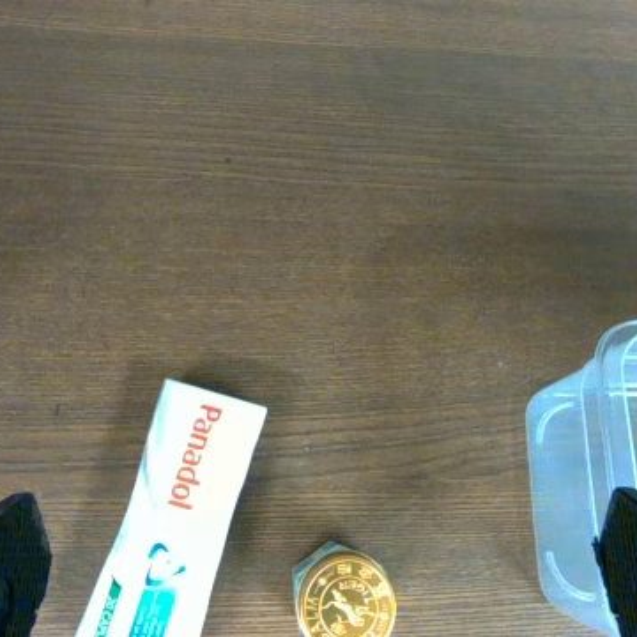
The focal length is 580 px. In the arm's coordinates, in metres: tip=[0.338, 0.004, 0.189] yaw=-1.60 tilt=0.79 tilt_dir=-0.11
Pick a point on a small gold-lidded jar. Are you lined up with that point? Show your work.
Small gold-lidded jar: at (340, 583)
Going straight down, the gripper lands at: (289, 518)
Offset right in the picture ≈ 0.020 m
Offset up in the picture ≈ -0.024 m
Picture right, in the arm's axes = (cos(yaw), sin(yaw)) = (cos(-1.60), sin(-1.60)) = (-0.029, -1.000)
Picture up, in the arm's axes = (-sin(yaw), cos(yaw)) = (1.000, -0.029)
Move = offset right · picture right + offset up · picture up = 0.020 · (-0.029, -1.000) + (-0.024) · (1.000, -0.029) = (-0.025, -0.019) m
Goal = tip + move = (0.338, 0.004) + (-0.025, -0.019) = (0.313, -0.015) m
Length of the move = √((-0.025)² + (-0.019)²) = 0.031 m
Lined up (within 0.02 m)? 0.031 ≥ 0.02, so no
